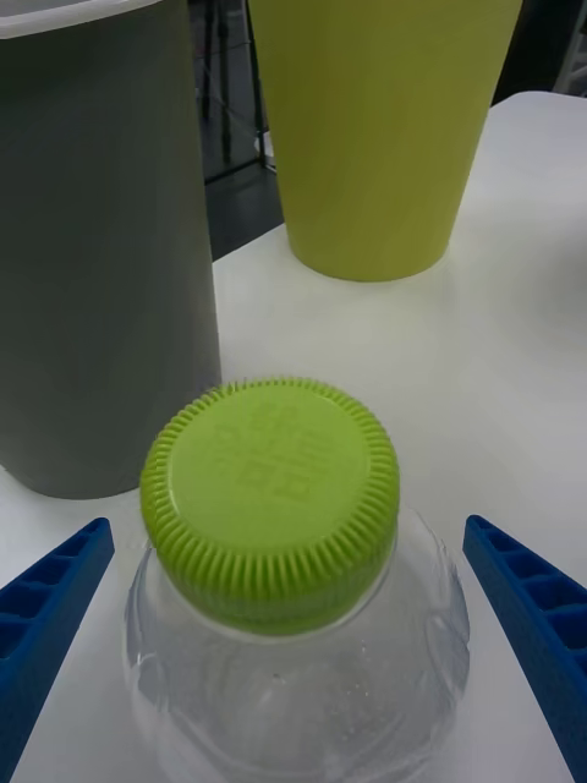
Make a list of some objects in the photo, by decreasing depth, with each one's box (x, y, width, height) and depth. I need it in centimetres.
- yellow-green cup: [251, 0, 270, 280]; 31.8 cm
- gray cup: [0, 0, 220, 498]; 20.8 cm

